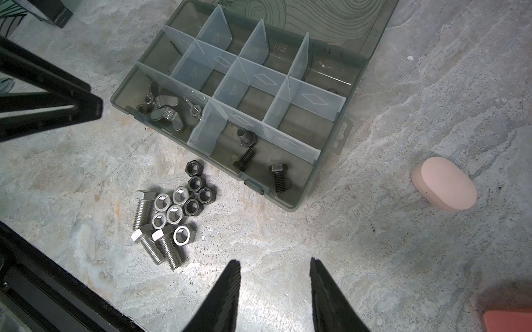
> If the black nut at <194, 167> is towed to the right on screen, is it being pulled toward the black screw at <278, 168>?
Yes.
> Would a person facing the camera see the black nut at <194, 167> to the right of the black screw at <278, 168>?
Yes.
